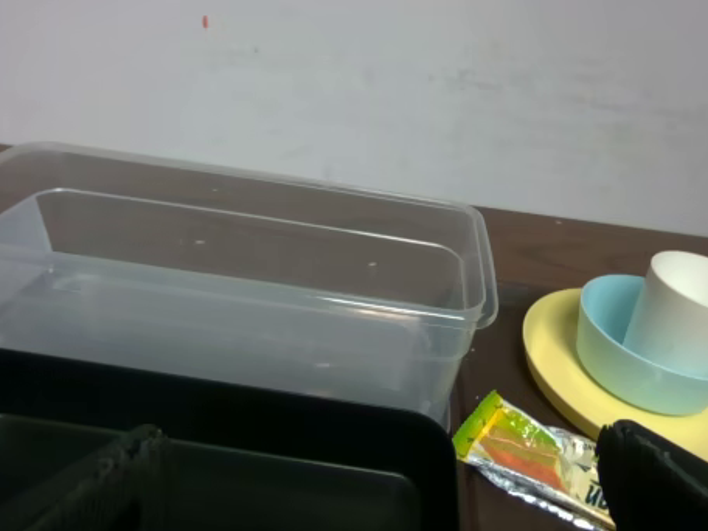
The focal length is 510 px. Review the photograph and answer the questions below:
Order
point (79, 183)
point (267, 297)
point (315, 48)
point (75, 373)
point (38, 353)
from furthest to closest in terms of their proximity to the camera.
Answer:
point (315, 48) → point (79, 183) → point (38, 353) → point (75, 373) → point (267, 297)

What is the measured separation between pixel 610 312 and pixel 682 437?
0.103 metres

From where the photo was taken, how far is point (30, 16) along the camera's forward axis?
0.560 m

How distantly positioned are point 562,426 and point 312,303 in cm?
19.3

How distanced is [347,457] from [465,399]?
0.094m

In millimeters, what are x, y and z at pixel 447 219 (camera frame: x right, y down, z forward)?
(65, -31, 344)

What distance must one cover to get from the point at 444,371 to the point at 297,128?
408mm

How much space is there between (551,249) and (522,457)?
12.34 inches

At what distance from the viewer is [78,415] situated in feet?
0.934

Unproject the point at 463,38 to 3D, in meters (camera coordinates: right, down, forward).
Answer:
(0.116, -0.240, 0.527)

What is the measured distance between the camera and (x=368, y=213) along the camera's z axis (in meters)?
0.353

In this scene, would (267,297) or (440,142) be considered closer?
(267,297)

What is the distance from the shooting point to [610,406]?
0.330 metres

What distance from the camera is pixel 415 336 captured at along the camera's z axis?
243 millimetres

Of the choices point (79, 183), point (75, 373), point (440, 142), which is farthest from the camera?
point (440, 142)

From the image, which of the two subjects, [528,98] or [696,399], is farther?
[528,98]

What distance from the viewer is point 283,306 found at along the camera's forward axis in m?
0.240

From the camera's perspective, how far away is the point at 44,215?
36.9 cm

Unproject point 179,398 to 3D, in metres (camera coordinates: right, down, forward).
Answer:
(-0.093, 0.071, 0.273)

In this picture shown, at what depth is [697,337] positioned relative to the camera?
0.299 metres

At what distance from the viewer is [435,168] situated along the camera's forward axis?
59.9 centimetres

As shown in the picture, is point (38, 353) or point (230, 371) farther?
point (38, 353)

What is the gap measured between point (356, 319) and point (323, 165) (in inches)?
15.75
